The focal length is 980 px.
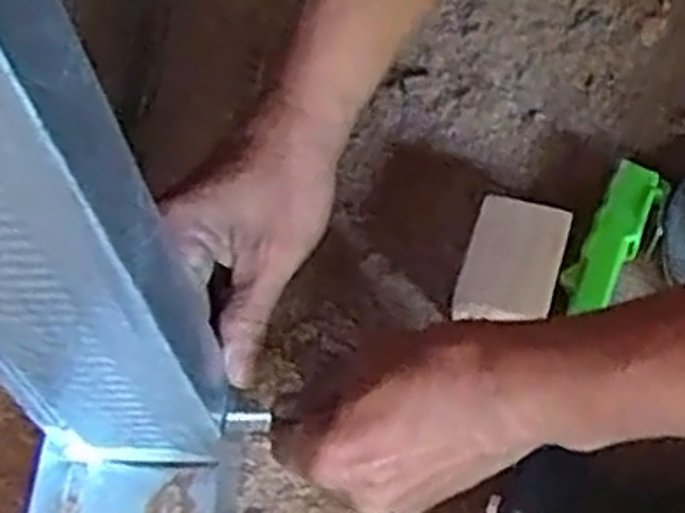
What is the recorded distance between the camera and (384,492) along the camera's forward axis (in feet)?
1.24

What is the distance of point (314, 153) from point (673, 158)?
0.20 meters

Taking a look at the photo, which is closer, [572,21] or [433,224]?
[433,224]

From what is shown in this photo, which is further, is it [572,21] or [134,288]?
[572,21]

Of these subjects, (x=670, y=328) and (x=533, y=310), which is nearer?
(x=670, y=328)

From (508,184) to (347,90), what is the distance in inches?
4.90

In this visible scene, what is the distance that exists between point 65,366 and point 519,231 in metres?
0.21

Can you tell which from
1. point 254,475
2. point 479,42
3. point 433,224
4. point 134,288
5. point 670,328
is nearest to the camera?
point 670,328

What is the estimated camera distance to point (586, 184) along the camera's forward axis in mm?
510

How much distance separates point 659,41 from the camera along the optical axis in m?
0.56

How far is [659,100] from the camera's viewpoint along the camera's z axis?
0.54m

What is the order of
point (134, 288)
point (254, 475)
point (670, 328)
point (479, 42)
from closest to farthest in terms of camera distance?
point (670, 328)
point (134, 288)
point (254, 475)
point (479, 42)

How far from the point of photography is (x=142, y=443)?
0.43 meters

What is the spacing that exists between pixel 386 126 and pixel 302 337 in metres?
0.15

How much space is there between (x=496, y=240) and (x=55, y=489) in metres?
0.23

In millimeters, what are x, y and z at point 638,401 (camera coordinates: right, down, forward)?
(97, 48, 309)

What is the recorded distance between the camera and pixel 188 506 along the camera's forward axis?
432mm

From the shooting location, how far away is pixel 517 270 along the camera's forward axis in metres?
0.46

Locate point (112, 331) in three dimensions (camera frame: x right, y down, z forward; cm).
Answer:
(-7.9, 2.7, 36.0)

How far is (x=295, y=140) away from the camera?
43.4 centimetres

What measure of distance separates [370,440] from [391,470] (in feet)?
0.05

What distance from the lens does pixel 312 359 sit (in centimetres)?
47.4

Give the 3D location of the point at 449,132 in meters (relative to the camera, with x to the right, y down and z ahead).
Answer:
(0.061, -0.069, 0.549)
